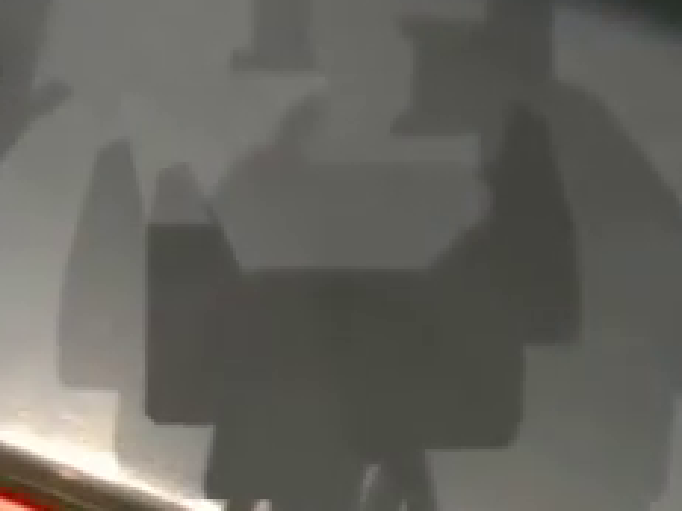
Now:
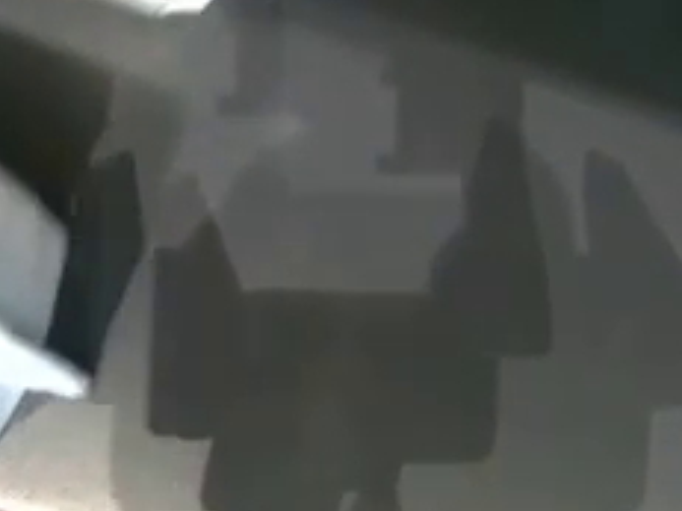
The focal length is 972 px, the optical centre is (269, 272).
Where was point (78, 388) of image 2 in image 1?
out of view
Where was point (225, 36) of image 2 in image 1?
out of view
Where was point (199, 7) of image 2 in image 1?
out of view
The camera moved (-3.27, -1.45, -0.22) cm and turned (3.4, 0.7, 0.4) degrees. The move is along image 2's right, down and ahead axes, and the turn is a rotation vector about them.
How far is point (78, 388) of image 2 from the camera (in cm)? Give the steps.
Match in image 1: out of view, so can't triangulate
Estimated depth ≈ 21.0 cm
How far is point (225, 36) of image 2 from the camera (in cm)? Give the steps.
Match in image 1: out of view, so can't triangulate
Estimated depth ≈ 21.9 cm
